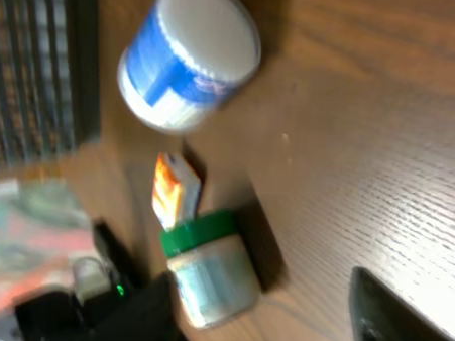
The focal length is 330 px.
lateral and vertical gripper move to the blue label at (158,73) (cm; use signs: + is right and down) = [-6.8, -4.4]
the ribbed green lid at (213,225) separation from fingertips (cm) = 17.2
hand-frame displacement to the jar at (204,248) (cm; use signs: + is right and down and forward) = [-4.3, 8.5, 13.8]
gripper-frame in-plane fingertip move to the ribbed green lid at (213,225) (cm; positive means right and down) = [-3.7, 7.3]
